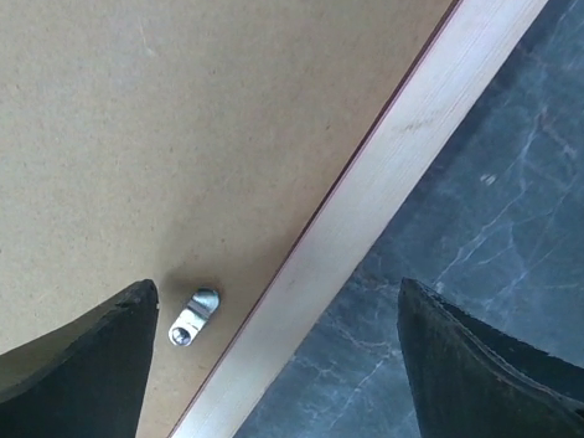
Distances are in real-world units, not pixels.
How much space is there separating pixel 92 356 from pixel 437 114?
0.096 m

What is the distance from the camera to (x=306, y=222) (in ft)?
0.485

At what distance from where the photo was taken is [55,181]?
6.06 inches

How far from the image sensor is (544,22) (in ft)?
0.440

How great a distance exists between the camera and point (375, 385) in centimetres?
16.6

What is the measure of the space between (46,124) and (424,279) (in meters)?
0.117

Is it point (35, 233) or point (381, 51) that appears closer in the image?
point (381, 51)

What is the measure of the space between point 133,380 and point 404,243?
0.081 m

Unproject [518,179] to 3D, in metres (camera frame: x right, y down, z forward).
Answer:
(0.061, -0.011, 0.144)

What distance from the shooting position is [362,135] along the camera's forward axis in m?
0.140

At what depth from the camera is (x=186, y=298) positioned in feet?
0.519

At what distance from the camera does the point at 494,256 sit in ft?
0.494

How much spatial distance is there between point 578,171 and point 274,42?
0.086 meters

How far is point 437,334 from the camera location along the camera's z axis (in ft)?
0.367

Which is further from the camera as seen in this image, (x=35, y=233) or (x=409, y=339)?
(x=35, y=233)

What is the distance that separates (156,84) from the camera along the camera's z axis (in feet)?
0.471

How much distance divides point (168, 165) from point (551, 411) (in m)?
0.113

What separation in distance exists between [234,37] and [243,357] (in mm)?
90

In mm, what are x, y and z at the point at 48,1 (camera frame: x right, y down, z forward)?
(-65, -58, 142)

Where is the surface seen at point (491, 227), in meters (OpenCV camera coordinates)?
(0.055, 0.002, 0.149)
